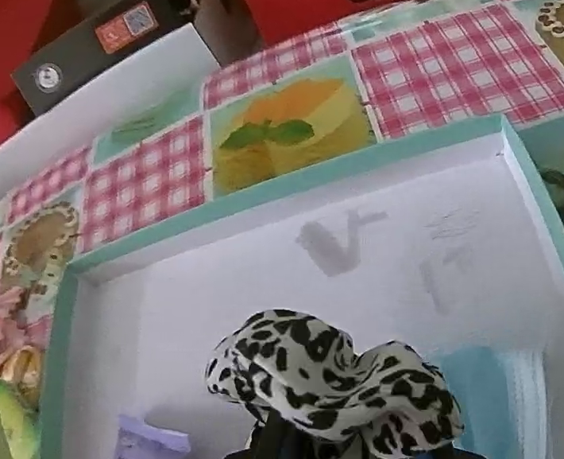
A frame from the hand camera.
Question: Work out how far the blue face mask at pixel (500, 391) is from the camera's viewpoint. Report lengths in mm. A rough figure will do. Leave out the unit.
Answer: 163

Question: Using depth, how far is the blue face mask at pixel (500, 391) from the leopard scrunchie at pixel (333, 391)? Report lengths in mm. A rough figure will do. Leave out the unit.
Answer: 101

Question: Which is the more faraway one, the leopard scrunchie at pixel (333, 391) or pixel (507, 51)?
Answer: pixel (507, 51)

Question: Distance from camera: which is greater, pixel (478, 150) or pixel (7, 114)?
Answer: pixel (7, 114)

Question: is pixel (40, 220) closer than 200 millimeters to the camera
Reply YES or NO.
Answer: NO.

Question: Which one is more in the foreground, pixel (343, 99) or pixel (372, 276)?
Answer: pixel (372, 276)

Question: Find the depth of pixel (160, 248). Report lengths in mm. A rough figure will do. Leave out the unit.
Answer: 303

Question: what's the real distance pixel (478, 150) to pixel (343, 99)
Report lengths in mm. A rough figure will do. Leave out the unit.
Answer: 110

